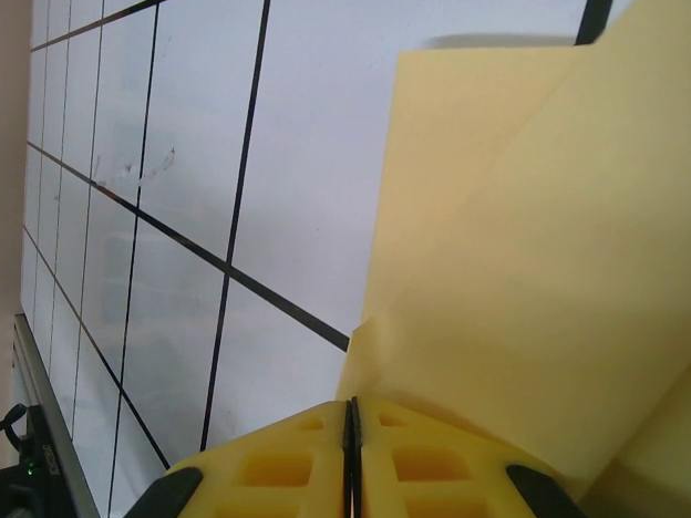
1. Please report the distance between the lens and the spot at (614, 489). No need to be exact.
6 cm
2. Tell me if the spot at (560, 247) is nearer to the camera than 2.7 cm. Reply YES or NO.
NO
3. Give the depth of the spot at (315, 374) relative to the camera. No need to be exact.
12 cm
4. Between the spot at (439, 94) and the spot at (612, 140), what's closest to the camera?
the spot at (612, 140)
